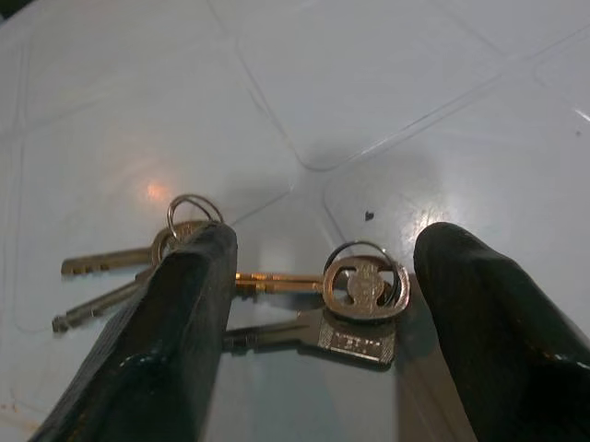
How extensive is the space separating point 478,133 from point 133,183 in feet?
0.470

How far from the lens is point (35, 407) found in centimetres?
10.8

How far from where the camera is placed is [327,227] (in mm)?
130

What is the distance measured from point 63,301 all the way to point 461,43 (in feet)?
0.688

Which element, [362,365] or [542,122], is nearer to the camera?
[362,365]

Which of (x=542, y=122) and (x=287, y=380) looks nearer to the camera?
(x=287, y=380)

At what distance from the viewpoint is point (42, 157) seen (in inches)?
6.88

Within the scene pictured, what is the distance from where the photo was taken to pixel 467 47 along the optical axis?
18.3 centimetres

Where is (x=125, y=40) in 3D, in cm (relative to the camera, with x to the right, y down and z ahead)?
(-10.7, -11.3, 23.3)

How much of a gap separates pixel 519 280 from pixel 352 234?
6.3cm

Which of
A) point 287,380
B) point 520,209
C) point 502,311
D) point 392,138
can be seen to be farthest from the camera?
point 392,138

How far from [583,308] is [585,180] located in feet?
0.167

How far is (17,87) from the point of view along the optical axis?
21.5 cm

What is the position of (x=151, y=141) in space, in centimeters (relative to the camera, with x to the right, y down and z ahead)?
(-6.6, -3.6, 17.1)

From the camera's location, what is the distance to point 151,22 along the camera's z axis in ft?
0.796

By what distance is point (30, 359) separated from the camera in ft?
0.379

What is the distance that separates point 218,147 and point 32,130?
10.5cm

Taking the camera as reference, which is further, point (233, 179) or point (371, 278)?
point (233, 179)

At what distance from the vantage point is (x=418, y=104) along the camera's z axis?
0.535ft

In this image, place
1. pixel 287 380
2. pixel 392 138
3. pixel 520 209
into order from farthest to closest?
1. pixel 392 138
2. pixel 520 209
3. pixel 287 380

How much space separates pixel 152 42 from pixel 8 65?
92 mm

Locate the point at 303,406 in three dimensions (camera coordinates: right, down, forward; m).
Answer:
(0.002, 0.049, 0.097)

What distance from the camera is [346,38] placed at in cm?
20.1
